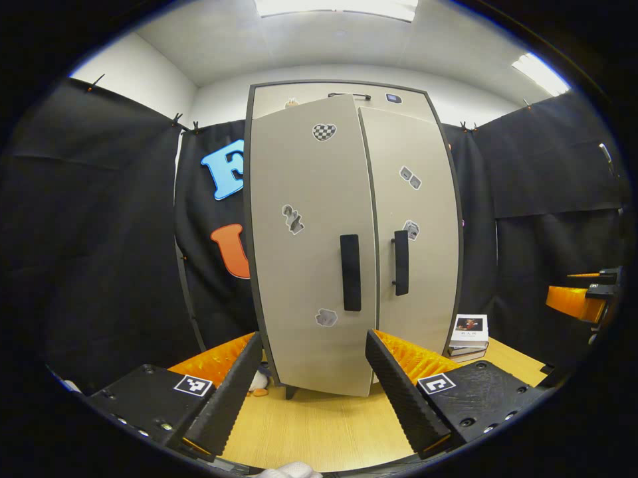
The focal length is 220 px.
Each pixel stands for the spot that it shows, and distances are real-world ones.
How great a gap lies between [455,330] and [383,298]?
0.564 metres

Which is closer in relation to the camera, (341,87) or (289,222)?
(289,222)

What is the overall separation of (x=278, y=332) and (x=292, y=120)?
1.605 ft

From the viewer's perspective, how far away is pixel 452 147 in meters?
0.935

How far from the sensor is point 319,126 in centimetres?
33.5

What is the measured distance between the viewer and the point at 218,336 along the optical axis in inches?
36.96

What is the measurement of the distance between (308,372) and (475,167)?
133.3 cm

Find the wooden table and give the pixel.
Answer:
(321, 431)

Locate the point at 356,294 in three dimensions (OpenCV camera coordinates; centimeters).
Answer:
(6.1, 10.2, 33.0)

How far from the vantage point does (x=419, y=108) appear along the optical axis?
42.0cm

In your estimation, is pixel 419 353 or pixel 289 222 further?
pixel 289 222

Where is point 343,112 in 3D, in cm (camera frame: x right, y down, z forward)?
(4.3, -25.9, 31.8)

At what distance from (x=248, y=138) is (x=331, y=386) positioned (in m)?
0.655

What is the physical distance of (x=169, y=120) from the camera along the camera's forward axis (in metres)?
0.656

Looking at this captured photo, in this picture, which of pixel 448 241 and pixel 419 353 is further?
pixel 448 241

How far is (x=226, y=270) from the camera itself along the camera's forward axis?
3.043ft

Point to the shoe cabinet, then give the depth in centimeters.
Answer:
[354,253], 32.5 centimeters

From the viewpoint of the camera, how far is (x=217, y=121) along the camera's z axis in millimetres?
919

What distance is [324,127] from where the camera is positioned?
1.090 ft
